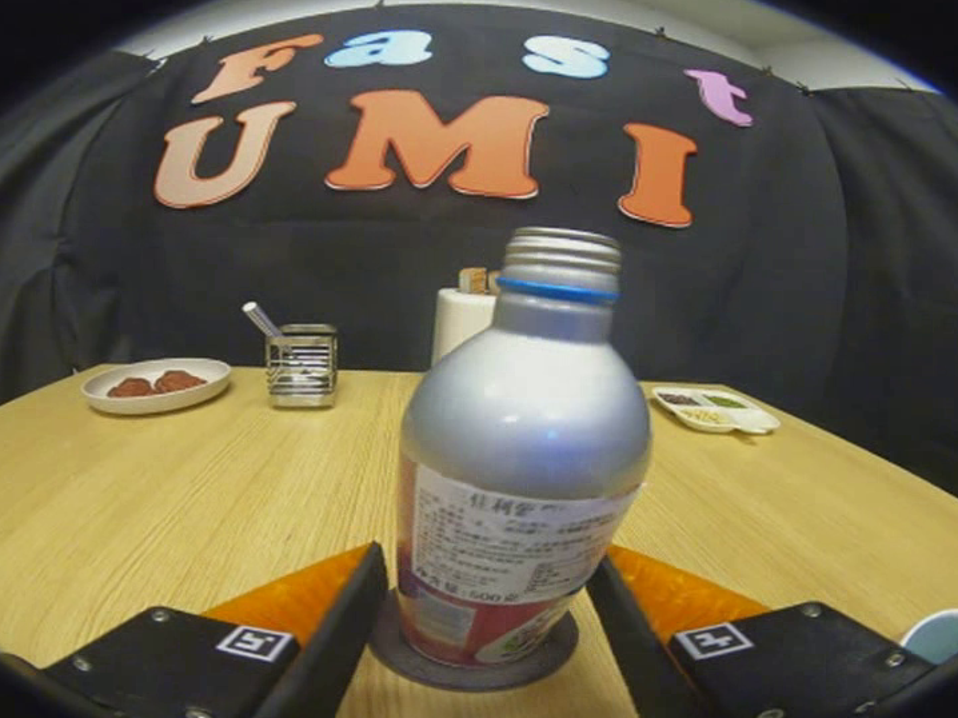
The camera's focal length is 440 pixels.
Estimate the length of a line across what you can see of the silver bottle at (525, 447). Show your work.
Real span ~ 5.9 cm
Edges: (402, 442), (649, 452)
Apparent span = sqrt((649 - 402)**2 + (452 - 442)**2) = 247 px
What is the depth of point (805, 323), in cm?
73.0
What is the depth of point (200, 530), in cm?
21.8
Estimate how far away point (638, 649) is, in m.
0.086
